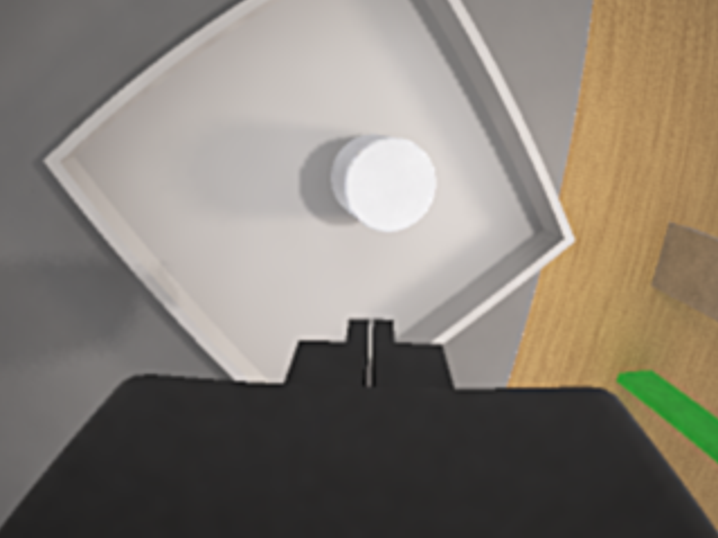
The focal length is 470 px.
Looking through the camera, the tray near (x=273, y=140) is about 0.252 metres away.
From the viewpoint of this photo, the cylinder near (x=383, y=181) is 0.239 metres away.
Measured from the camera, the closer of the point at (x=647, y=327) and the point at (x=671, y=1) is the point at (x=671, y=1).
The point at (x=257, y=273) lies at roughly 0.274 metres from the camera.
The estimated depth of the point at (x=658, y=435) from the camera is 2.098 metres.
